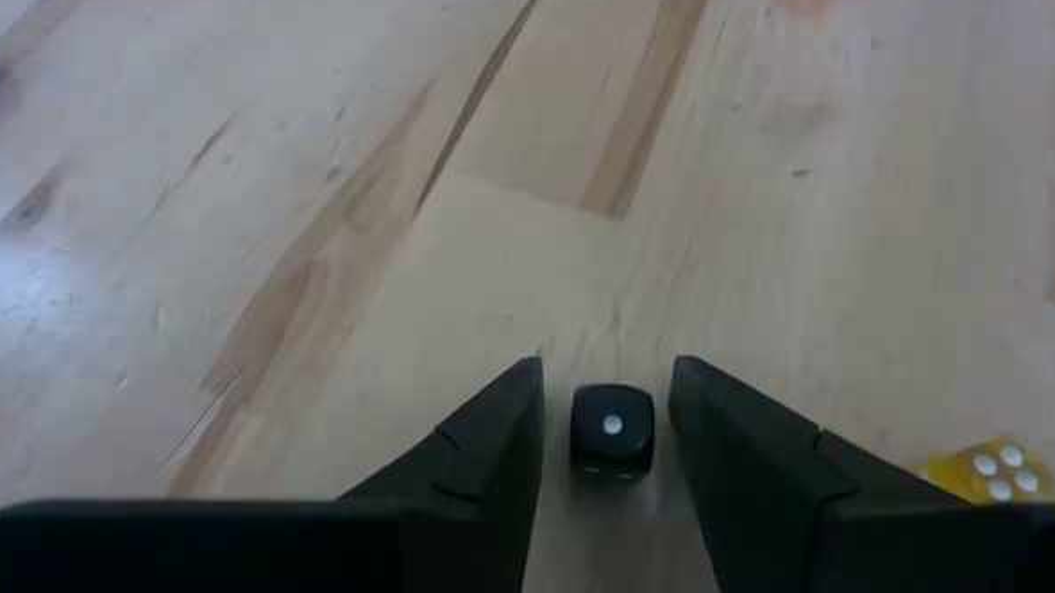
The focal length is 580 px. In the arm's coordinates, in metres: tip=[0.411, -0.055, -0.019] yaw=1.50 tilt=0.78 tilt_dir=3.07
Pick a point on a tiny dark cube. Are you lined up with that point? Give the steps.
Tiny dark cube: pixel (614, 411)
Going straight down, the gripper lands at: (613, 380)
Error right in the picture ≈ -0.001 m
Error up in the picture ≈ -0.008 m
Picture right, in the arm's axes = (cos(yaw), sin(yaw)) = (cos(1.50), sin(1.50)) = (0.071, 0.997)
Picture up, in the arm's axes = (-sin(yaw), cos(yaw)) = (-0.997, 0.071)
Move = error right · picture right + error up · picture up = -0.001 · (0.071, 0.997) + (-0.008) · (-0.997, 0.071) = (0.008, -0.002) m
New position = tip + move = (0.411, -0.055) + (0.008, -0.002) = (0.419, -0.057) m
Length of the move = √(0.008² + (-0.002)²) = 0.008 m
Lined up (within 0.02 m)? 0.008 < 0.02, so yes
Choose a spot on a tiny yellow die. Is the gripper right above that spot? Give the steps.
Tiny yellow die: pixel (991, 474)
Going straight down, the gripper lands at: (613, 380)
Error right in the picture ≈ 0.058 m
Error up in the picture ≈ -0.019 m
Picture right, in the arm's axes = (cos(yaw), sin(yaw)) = (cos(1.50), sin(1.50)) = (0.071, 0.997)
Picture up, in the arm's axes = (-sin(yaw), cos(yaw)) = (-0.997, 0.071)
Move = error right · picture right + error up · picture up = 0.058 · (0.071, 0.997) + (-0.019) · (-0.997, 0.071) = (0.023, 0.056) m
New position = tip + move = (0.411, -0.055) + (0.023, 0.056) = (0.434, 0.001) m
Length of the move = √(0.023² + 0.056²) = 0.061 m
Lined up (within 0.02 m)? 0.061 ≥ 0.02, so no
